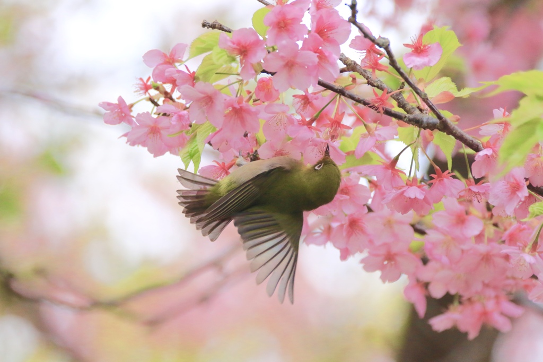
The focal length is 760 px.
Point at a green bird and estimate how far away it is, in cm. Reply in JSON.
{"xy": [262, 209], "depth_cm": 49.1}
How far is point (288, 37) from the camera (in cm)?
41.4
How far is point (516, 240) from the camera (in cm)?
49.6
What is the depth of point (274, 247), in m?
0.48
